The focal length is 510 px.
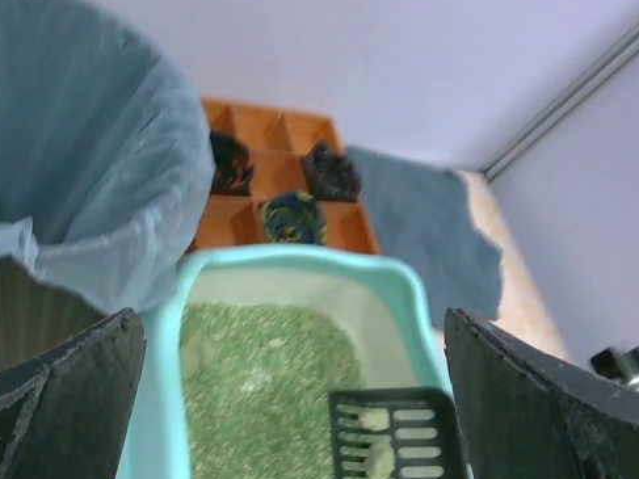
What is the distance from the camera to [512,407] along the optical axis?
10.3 centimetres

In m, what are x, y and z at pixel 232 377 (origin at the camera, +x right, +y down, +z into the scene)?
(-0.096, 0.152, 0.556)

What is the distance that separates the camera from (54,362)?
0.10 meters

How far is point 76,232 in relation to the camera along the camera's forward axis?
382mm

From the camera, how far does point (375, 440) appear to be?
0.42 metres

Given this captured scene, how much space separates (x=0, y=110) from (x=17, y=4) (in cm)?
8.7

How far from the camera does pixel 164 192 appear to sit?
32.7 centimetres

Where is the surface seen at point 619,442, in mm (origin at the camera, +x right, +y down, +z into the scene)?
(40, 27, 69)

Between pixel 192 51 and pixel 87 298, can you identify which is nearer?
pixel 87 298

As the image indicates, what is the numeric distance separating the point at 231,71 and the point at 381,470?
0.53 meters

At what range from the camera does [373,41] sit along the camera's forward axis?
718 millimetres

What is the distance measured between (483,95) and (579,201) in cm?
25.1

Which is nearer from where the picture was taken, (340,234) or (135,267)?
(135,267)

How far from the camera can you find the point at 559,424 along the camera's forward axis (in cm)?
8.5

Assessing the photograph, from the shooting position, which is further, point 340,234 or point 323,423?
point 340,234

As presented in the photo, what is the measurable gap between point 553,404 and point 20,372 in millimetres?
97

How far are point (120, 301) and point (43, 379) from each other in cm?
25.0

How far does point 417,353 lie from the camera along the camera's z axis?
0.54 m

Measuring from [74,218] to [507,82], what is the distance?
71.6 cm

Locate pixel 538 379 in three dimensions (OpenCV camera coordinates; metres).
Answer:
(0.040, 0.025, 0.094)

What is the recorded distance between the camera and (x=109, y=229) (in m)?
0.36

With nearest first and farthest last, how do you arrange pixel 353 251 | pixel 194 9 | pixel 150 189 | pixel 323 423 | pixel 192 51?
pixel 150 189
pixel 323 423
pixel 194 9
pixel 192 51
pixel 353 251

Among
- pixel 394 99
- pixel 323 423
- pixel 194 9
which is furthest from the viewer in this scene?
pixel 394 99
